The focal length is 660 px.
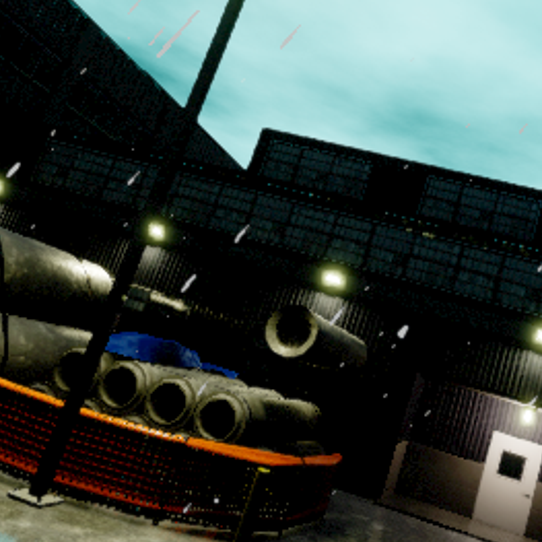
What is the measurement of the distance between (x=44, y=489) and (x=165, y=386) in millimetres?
4110

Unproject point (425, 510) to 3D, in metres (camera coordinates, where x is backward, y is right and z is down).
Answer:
(-17.60, 4.24, 6.41)

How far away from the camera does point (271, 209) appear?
20.5 meters

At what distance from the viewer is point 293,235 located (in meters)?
20.0

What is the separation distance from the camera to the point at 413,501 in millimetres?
18404

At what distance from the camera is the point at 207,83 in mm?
10792

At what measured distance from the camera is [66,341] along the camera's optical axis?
670 inches

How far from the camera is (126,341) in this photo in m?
15.3

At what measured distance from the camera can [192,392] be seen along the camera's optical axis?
1366cm

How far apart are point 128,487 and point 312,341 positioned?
14.0ft

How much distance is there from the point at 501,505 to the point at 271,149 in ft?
47.0

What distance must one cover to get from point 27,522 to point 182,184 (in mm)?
13854

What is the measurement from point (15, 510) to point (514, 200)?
16.9 m

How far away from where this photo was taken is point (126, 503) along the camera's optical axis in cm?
1028

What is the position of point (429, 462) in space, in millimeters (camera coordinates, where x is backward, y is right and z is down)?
(-18970, 4707, 5570)

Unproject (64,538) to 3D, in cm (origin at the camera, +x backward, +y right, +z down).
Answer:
(-890, -236, 322)

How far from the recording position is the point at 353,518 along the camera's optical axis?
14.5 m
